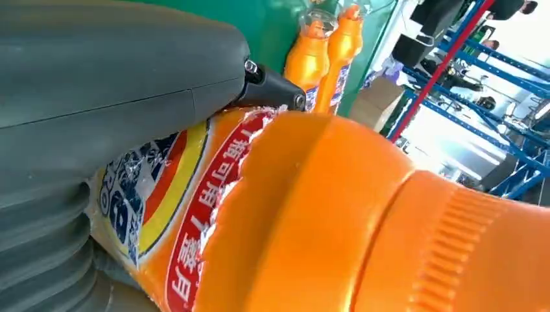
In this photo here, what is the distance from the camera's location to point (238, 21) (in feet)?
1.095
